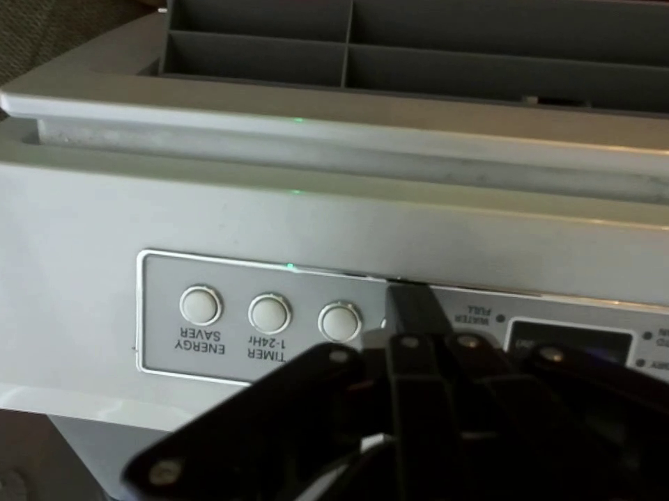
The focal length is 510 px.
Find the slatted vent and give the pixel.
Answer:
[464, 62]

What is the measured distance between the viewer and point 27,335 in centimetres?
19.7

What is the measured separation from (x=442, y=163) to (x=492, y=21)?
0.267 feet

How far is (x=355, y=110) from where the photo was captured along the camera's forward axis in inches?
7.31

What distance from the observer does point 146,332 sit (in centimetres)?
19.1

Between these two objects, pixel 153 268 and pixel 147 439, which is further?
pixel 147 439

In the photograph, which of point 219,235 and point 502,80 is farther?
point 502,80

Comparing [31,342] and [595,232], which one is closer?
[595,232]

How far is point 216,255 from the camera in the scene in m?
0.183

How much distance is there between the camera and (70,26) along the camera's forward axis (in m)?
0.306

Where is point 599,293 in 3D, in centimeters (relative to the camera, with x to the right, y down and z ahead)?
(8.9, 1.5, 17.5)

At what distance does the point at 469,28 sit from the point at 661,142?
9.1 centimetres

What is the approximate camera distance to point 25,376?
0.201 metres

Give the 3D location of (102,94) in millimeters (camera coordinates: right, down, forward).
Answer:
(-87, -59, 189)

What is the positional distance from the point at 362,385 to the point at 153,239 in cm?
10.3

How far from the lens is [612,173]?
18.0 centimetres

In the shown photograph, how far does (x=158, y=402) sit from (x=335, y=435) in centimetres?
10.3

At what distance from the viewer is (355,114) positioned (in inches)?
7.22
